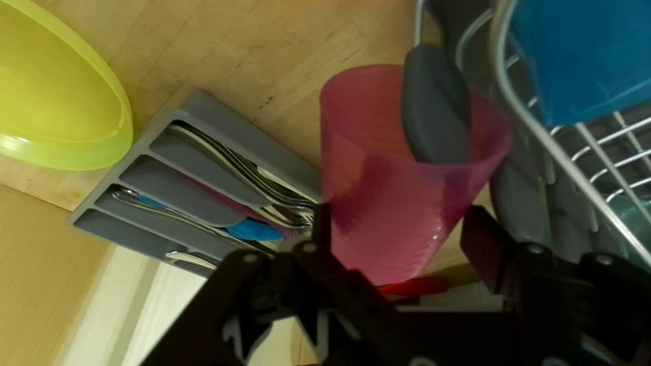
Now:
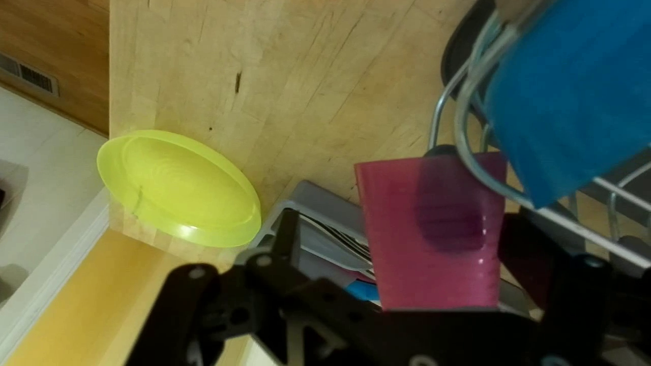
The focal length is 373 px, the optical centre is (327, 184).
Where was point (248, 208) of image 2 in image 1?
[114, 119]
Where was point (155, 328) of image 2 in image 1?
on the gripper
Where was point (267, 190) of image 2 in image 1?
[144, 97]
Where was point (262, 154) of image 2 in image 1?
[142, 43]
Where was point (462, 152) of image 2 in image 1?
[496, 36]
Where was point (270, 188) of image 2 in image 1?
[149, 95]
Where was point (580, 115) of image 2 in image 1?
moved
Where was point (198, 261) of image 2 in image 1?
[28, 187]
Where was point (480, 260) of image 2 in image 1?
moved
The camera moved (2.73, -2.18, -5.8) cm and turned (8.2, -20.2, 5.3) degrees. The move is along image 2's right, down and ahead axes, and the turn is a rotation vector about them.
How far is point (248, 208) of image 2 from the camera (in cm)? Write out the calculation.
In image 1: (114, 119)
Lens distortion: small
Without the rotation = (114, 119) rotated by (-8.2, 20.2, -5.3) degrees = (264, 190)
Disparity in y = 190 - 208 = -18 px
Pixels from centre = 190 - 184 = 6 px
Depth = (focal length * move down - pixels from centre * move ahead) / disparity = (373 * (-2.18) - 6 * (-5.8)) / (-18) = (-813.14 - (-34.8)) / (-18) = -778.34 / (-18) = 43.2 cm
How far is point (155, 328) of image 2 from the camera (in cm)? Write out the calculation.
In image 1: it moves with the camera, so can't triangulate
Depth by eye: about 8.6 cm
